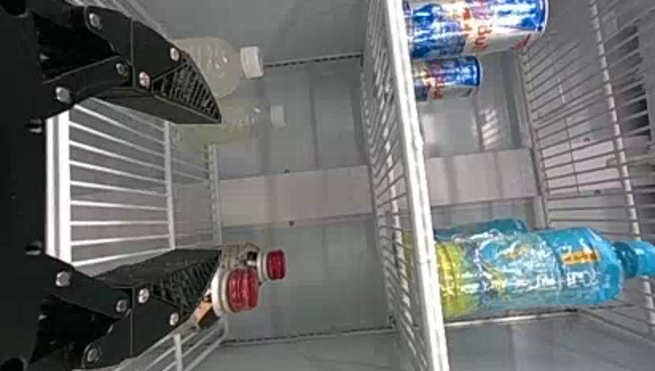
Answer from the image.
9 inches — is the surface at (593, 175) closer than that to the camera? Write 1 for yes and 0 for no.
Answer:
0
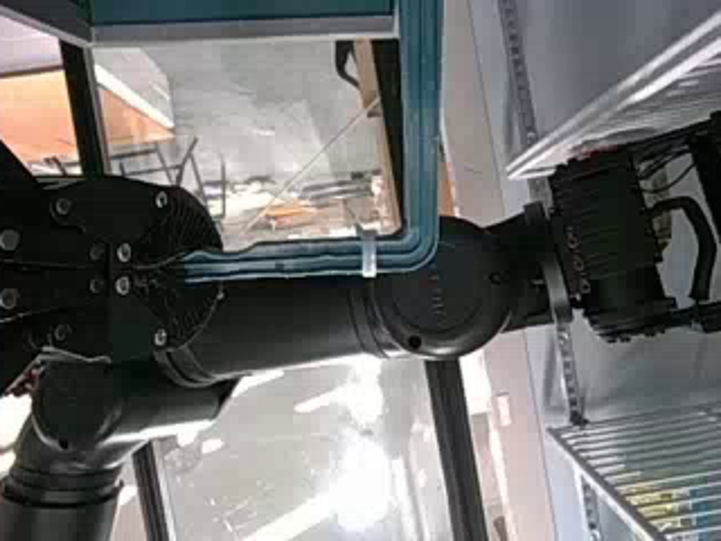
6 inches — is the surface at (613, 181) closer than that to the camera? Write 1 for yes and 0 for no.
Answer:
0
